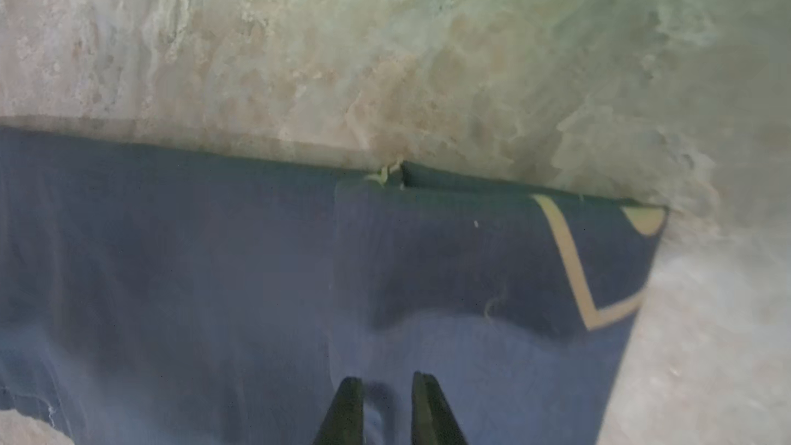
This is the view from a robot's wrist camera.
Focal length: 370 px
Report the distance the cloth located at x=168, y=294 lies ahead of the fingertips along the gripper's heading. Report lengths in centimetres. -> About 8.1 centimetres, forward only.
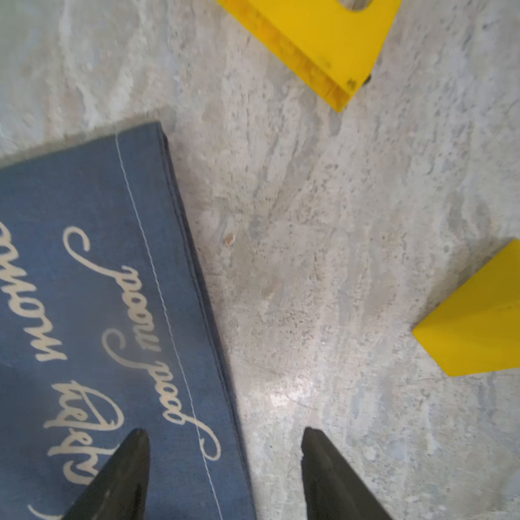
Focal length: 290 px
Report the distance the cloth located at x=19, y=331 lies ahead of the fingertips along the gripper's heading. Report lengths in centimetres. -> About 4.7 centimetres, forward only.
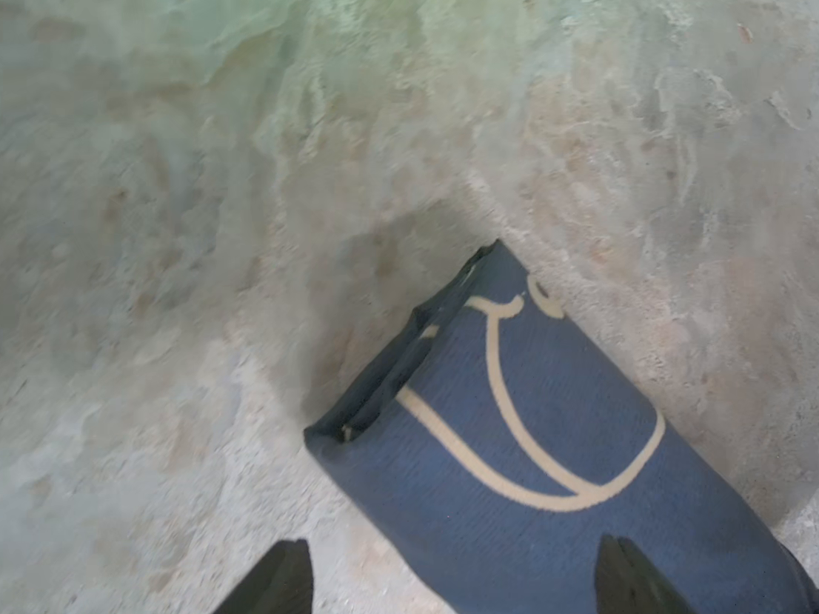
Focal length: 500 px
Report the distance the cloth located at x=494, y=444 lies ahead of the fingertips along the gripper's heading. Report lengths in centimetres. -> About 5.6 centimetres, forward only.
